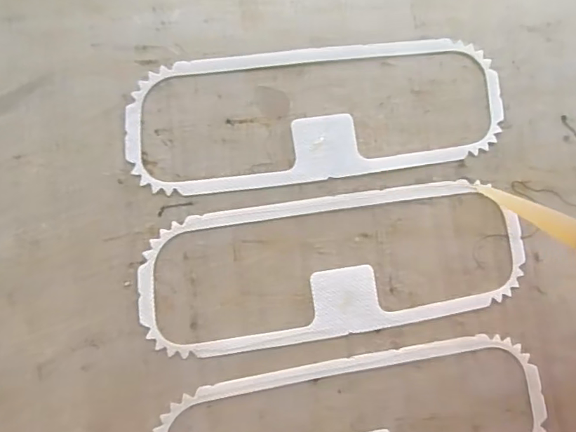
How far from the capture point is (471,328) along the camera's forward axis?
0.249 meters

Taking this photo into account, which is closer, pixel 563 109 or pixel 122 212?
pixel 122 212

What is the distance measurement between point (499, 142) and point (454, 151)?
0.086 ft

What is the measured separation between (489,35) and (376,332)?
17.1cm

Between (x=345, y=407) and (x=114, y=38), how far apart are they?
0.700ft

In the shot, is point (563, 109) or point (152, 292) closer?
point (152, 292)

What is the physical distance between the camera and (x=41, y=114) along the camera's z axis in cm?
23.7

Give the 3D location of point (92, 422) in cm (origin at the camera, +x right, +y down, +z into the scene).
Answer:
(-8.8, 9.3, 23.1)

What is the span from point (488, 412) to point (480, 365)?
0.077 feet

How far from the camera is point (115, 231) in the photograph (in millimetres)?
237

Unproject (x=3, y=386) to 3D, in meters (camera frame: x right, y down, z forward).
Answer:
(-0.125, 0.075, 0.227)

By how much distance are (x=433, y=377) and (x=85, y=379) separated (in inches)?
6.54

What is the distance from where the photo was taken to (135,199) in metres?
0.238

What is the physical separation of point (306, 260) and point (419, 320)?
0.066 meters

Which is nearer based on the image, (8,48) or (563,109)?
(8,48)

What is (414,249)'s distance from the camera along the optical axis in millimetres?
249

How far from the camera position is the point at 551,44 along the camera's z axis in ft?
0.863

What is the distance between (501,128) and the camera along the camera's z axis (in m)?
0.257

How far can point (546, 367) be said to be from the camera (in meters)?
0.252

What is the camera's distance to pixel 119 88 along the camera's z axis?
241 millimetres

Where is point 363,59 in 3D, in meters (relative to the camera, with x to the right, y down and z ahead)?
(0.040, -0.083, 0.252)
